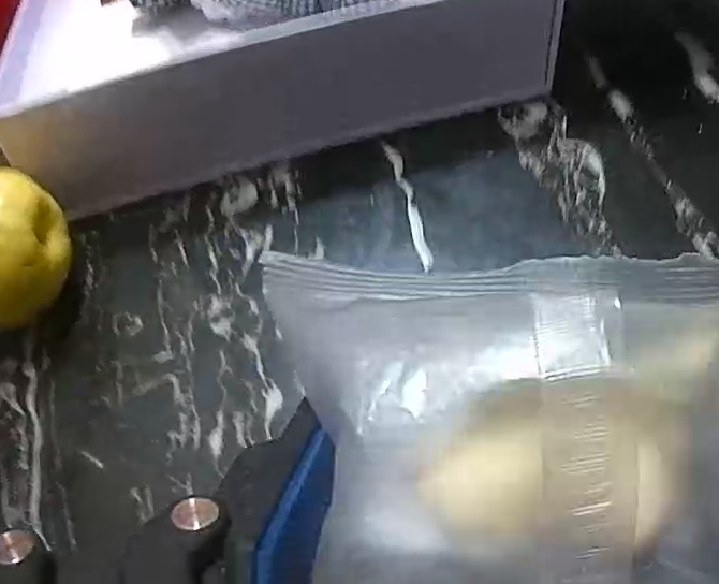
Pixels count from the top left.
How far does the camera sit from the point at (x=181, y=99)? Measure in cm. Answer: 22.1 cm
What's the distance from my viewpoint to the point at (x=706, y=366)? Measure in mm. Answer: 99 mm
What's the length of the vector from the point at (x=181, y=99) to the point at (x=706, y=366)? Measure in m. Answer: 0.190 m
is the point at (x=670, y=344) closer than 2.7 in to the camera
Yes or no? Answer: No
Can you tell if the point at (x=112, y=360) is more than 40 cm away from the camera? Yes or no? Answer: No
